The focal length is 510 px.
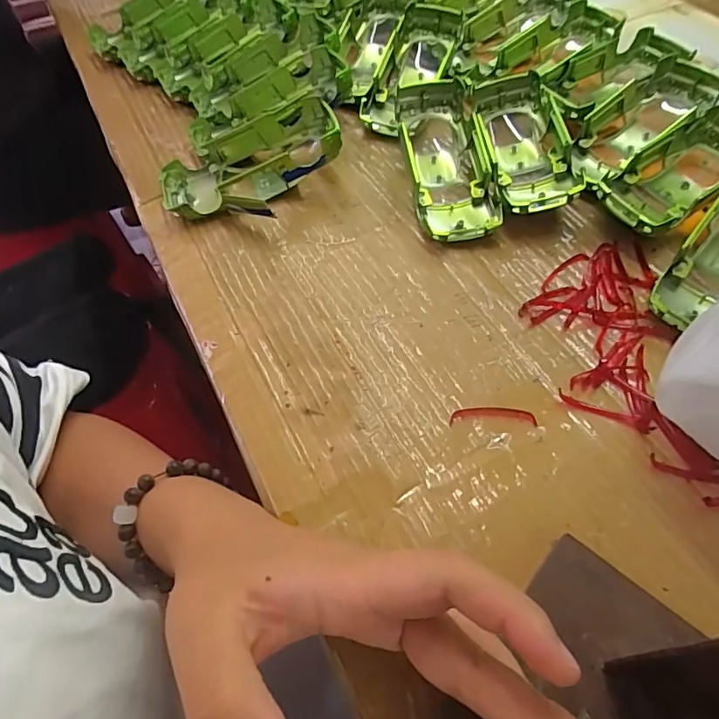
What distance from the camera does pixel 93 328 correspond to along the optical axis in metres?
0.66

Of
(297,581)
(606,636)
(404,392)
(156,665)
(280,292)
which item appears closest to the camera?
(297,581)

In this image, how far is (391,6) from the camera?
0.47m

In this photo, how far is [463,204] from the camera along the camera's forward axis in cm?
35.6

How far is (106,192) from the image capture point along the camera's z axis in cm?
82.4

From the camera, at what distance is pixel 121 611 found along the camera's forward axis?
203 millimetres

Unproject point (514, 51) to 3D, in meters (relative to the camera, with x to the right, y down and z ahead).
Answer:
(0.130, -0.260, 0.428)

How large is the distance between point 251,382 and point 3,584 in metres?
0.14

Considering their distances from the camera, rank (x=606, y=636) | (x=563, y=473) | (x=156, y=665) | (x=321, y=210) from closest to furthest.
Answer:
(x=606, y=636) → (x=156, y=665) → (x=563, y=473) → (x=321, y=210)

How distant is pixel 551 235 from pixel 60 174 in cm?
76.0

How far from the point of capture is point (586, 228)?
0.34 meters

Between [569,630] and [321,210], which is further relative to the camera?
[321,210]

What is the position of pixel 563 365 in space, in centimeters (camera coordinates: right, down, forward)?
(11.4, 0.3, 28.5)

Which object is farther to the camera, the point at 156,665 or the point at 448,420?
the point at 448,420

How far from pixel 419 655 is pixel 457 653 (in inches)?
0.49

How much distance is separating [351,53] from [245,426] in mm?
386

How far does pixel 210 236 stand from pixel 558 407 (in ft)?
0.83

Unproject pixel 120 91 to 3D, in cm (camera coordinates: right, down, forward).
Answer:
(-22.6, -25.5, 48.2)

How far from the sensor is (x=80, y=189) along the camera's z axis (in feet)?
2.66

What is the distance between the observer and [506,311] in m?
0.30

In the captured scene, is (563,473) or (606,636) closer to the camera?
(606,636)

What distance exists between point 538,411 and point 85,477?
0.25 metres

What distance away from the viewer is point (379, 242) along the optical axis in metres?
0.34
